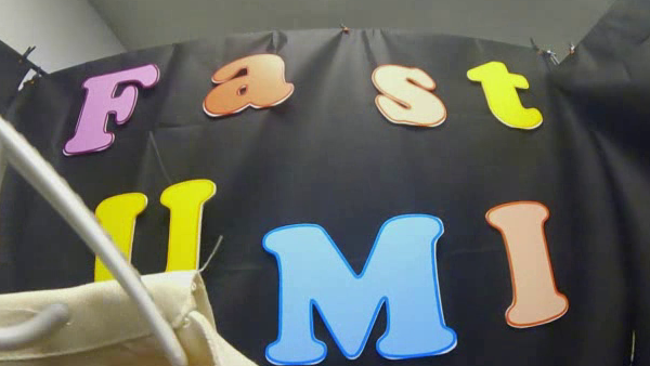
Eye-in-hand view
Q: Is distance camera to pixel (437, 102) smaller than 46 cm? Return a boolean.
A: false
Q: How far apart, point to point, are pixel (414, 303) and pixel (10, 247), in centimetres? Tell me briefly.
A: ~96.6 cm
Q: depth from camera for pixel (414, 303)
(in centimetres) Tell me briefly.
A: Maybe 56.4 cm.
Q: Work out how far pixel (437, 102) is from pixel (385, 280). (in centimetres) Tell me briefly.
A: Approximately 52.0 cm.
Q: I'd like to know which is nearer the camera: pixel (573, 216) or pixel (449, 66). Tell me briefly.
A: Going with pixel (573, 216).
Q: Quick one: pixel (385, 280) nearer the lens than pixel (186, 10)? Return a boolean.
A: true
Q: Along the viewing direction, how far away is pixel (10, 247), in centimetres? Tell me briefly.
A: Depth: 59.9 cm.
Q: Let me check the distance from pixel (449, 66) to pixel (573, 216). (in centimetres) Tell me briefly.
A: Roughly 55.9 cm in a straight line.
